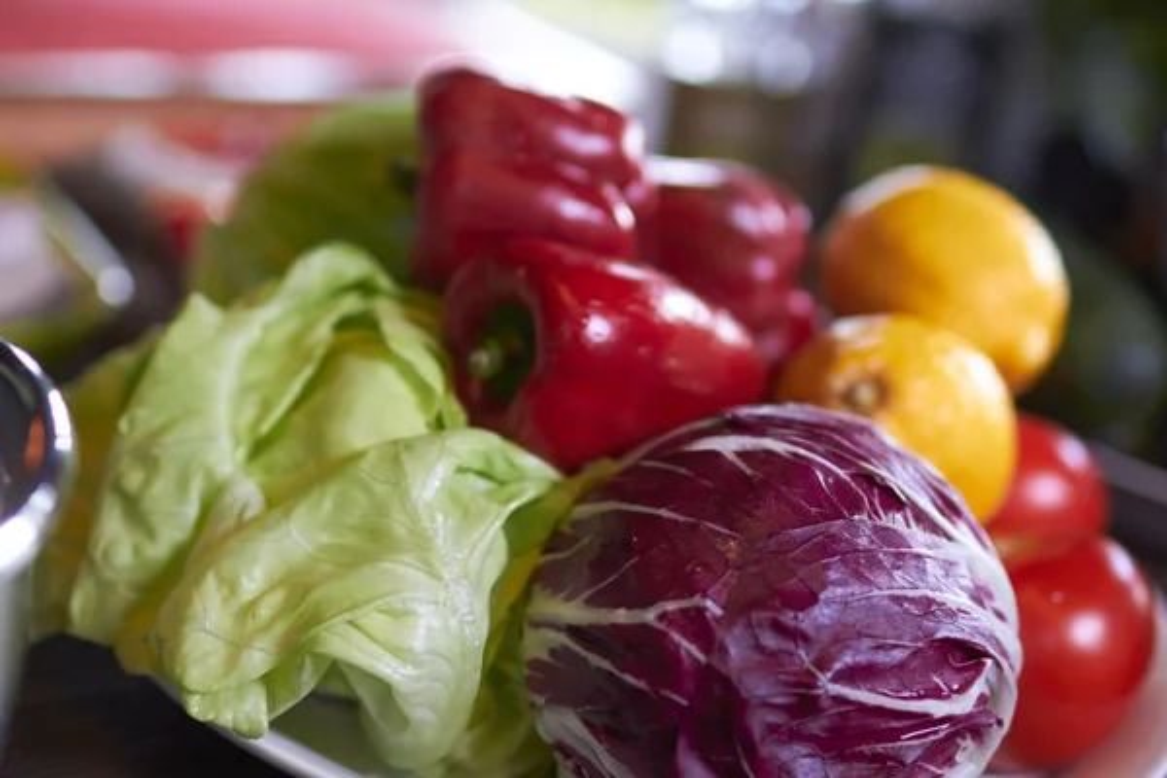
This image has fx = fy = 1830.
Query: What's the camera's distance to the red tomato at (1076, 650)? Use m. A rough figure will do. Just the number.
Result: 0.50
Query: Find the distance between the yellow lemon at (950, 265) and the camera. Use m. A rough figure will do. Just the number.
Result: 0.59
Query: Check which of the green lettuce head at (319, 199) and the fresh vegetable at (588, 353) is farther from the camera.
Result: green lettuce head
Query: From this vantage point, how far off is the point at (10, 286)? Use m. A rough figure will do. Just the number.
Result: 0.70
Query: please estimate depth for the point at (292, 403)
Use m. A rough figure will do. Just the number.
Result: 0.50
Query: camera to the point at (512, 502) distance pls
Use m. A rough figure will do. Just the number.
Result: 0.47
Query: How far does the point at (434, 459) lie from the point of view of this shot? Use m. A rough figure will do. Just the number.
Result: 0.46
